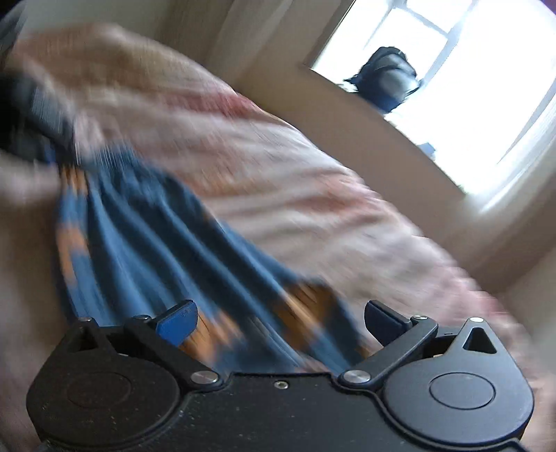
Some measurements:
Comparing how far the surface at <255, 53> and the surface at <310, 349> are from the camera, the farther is the surface at <255, 53>.
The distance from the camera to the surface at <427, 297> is thirty-one centimetres.
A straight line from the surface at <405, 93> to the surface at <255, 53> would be ninety-eight centimetres long.
